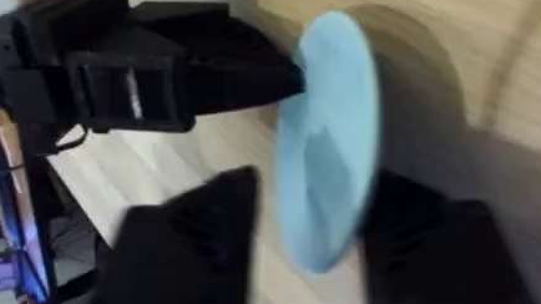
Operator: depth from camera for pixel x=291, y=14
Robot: 23.4 centimeters
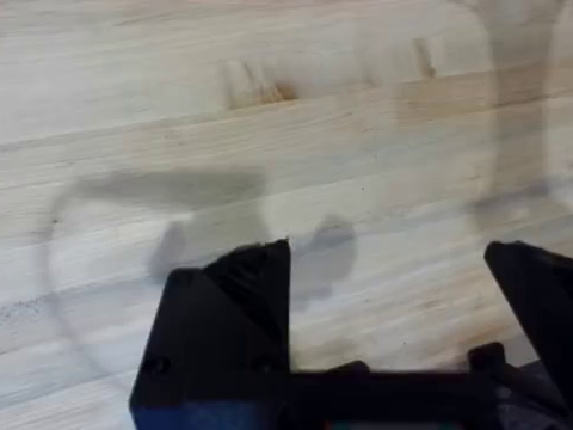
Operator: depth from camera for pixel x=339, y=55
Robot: 46.2 centimeters
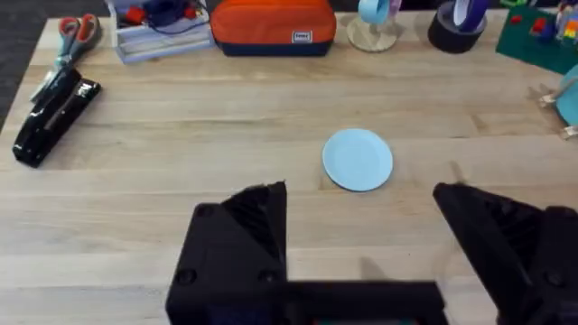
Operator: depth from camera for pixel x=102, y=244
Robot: 49.1 centimeters
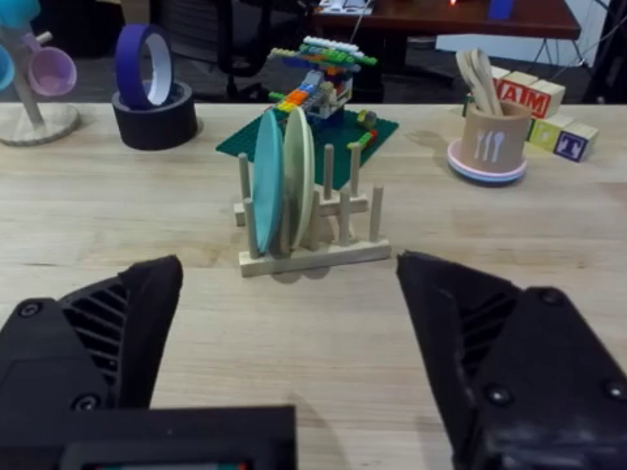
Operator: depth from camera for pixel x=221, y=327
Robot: 35.4 centimeters
